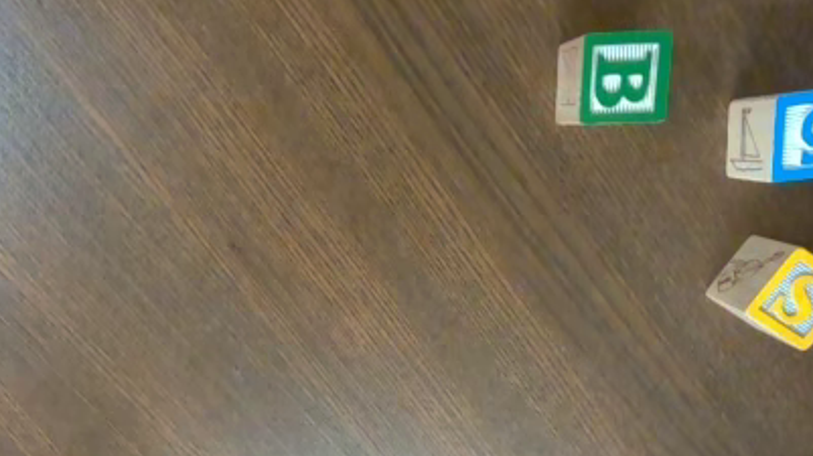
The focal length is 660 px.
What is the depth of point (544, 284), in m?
0.28
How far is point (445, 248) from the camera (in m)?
0.28
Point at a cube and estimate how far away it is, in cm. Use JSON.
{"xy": [781, 288], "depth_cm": 24.4}
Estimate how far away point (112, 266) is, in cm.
28.4
